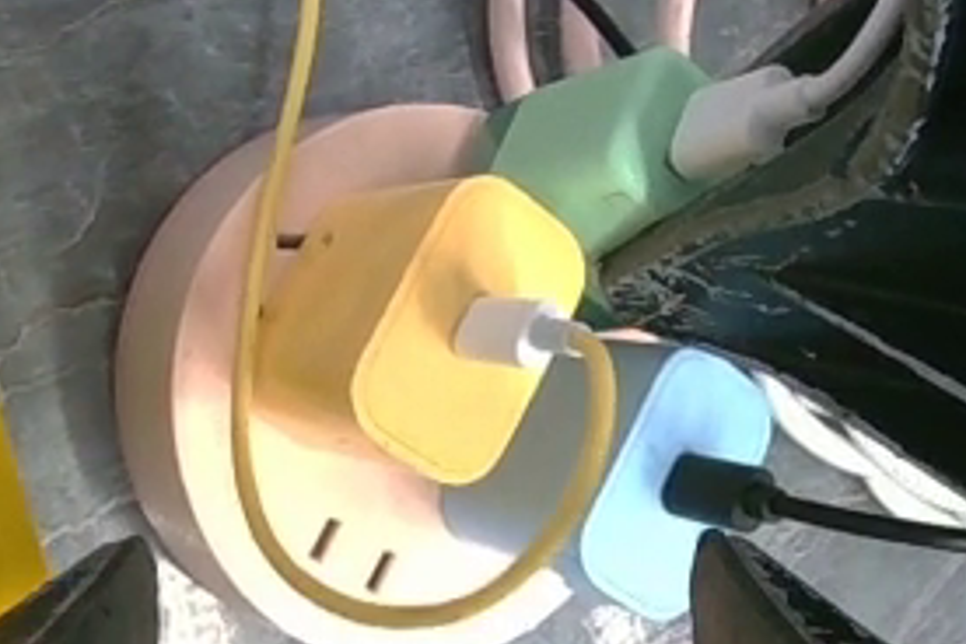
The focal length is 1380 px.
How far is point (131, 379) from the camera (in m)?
0.237
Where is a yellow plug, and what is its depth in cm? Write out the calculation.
Pixel: (365, 372)
Opposite edges: (352, 448), (477, 178)
Apparent size = √((477 − 352)² + (448 − 178)²) = 298 px
Actual size ≈ 4.2 cm
Depth = focal length × actual size ÷ apparent size = 1380 × 4.2 ÷ 298 = 19.4 cm
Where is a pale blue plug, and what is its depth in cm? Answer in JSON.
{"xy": [684, 400], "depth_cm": 21.0}
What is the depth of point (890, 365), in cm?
18.8
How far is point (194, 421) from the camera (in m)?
0.222
